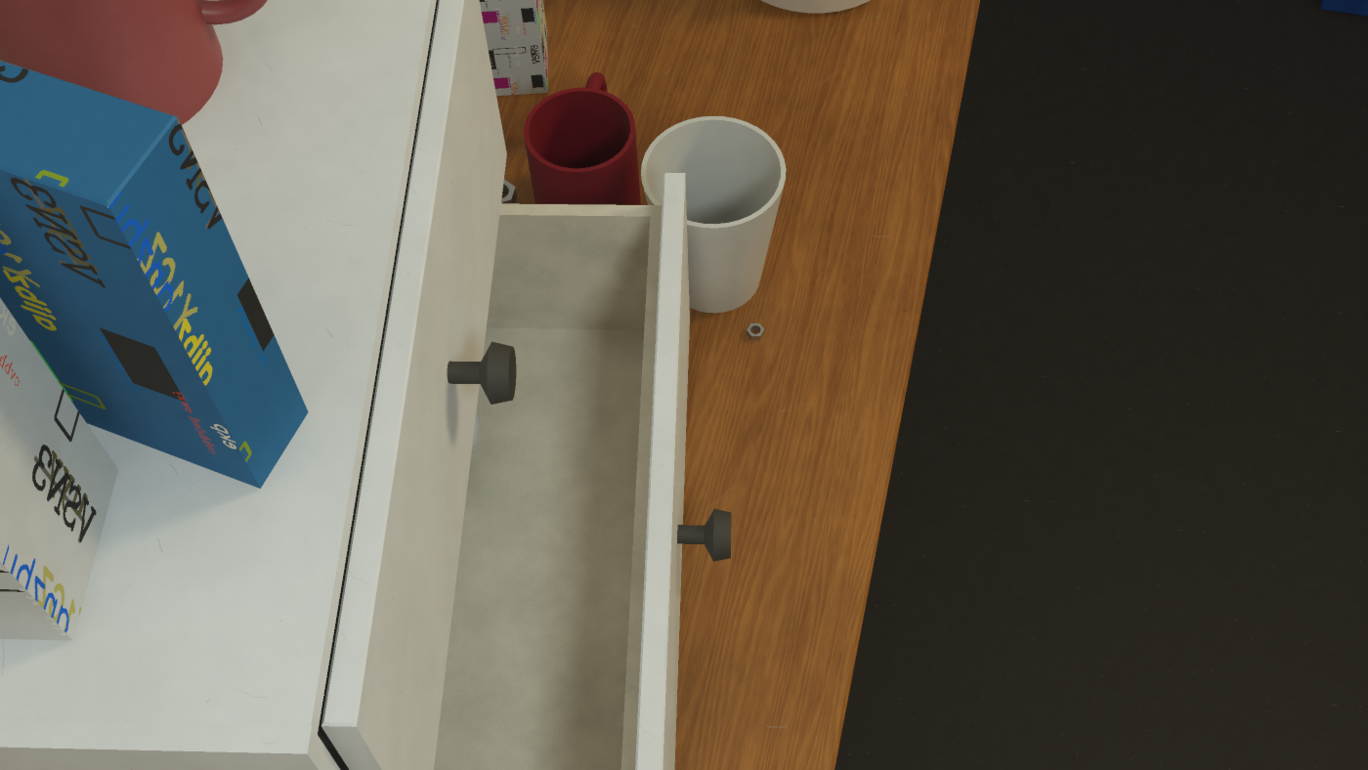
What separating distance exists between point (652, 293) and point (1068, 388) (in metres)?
1.188

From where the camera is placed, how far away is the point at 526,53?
3.431 ft

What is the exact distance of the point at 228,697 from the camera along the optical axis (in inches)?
20.07

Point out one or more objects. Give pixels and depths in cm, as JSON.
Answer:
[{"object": "mug", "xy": [582, 143], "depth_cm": 101.5}, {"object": "box", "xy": [136, 279], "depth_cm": 44.6}]

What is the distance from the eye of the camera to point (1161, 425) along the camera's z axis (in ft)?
6.162

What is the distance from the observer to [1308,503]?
1.817 meters

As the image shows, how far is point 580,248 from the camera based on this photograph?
887 mm

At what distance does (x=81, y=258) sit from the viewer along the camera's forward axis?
0.449 meters

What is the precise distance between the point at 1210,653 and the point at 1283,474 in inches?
10.30

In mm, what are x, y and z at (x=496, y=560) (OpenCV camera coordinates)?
(-107, 100, 874)

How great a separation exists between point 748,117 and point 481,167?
13.95 inches

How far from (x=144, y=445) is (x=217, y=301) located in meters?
0.107

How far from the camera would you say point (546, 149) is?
1001mm

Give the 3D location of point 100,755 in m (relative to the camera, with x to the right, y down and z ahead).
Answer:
(-0.193, 0.123, 0.506)

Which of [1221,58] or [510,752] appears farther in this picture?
[1221,58]

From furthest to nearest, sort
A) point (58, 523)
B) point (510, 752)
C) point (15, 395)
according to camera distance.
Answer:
point (510, 752) > point (58, 523) > point (15, 395)

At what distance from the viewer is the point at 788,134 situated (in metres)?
1.056

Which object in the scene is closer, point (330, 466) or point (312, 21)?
point (330, 466)
